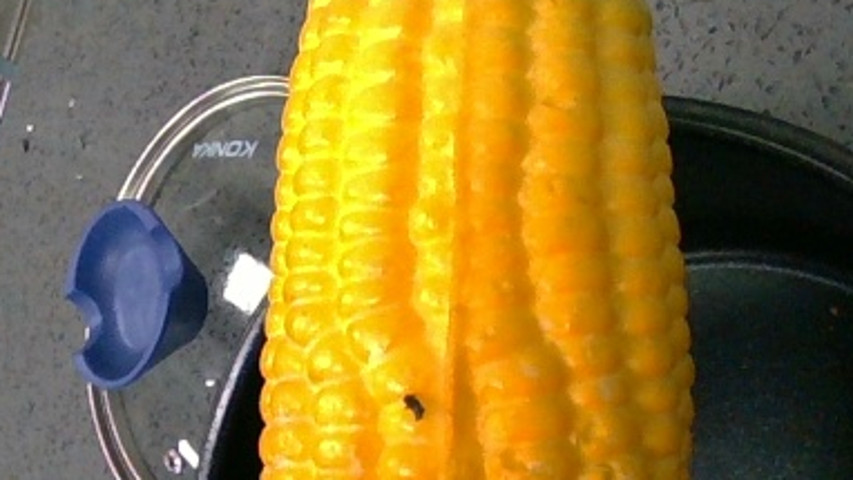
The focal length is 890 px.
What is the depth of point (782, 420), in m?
0.194
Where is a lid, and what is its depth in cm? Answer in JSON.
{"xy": [206, 170], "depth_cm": 34.1}
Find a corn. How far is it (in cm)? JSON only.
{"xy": [474, 449], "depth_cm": 7.7}
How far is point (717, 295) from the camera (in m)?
0.198
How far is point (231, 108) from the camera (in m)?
0.328
